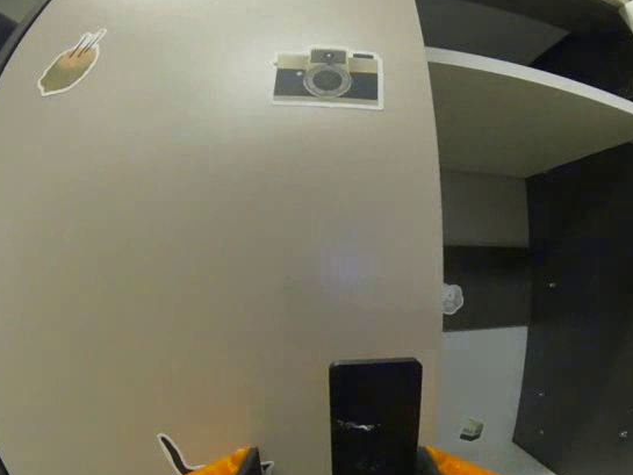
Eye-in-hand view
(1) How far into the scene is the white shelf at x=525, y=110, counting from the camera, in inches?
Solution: 9.8 in
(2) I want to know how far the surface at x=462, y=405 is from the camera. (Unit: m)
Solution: 0.395 m
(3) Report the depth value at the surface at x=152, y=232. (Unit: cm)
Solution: 14.2 cm
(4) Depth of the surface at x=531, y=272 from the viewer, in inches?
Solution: 16.0 in
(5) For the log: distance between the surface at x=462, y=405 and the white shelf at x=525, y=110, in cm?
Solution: 38.7 cm
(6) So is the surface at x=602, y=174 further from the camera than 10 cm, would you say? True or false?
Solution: true
